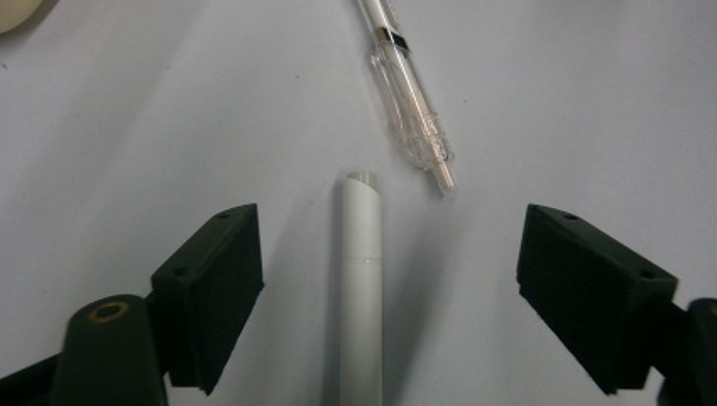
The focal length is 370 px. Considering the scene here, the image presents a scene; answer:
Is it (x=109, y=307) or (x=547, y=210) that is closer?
(x=109, y=307)

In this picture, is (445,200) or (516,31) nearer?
(445,200)

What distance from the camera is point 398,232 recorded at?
132mm

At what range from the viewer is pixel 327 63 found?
142mm

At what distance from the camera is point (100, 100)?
125mm

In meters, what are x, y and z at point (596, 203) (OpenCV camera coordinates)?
(0.096, 0.000, 0.147)

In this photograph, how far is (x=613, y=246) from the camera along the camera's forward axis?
0.236 feet

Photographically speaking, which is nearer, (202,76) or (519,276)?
(519,276)

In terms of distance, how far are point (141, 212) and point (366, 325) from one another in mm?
82

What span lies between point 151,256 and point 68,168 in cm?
4.0

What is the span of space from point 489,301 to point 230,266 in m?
0.095

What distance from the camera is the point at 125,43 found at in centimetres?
13.1

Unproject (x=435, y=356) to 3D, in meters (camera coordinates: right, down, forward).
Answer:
(0.026, 0.052, 0.125)

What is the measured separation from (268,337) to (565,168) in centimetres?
13.1

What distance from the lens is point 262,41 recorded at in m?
0.139

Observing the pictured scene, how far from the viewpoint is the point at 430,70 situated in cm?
14.8

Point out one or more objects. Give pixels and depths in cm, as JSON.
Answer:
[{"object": "white tube", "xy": [362, 279], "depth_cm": 11.5}]

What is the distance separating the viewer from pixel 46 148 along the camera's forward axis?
0.391 feet
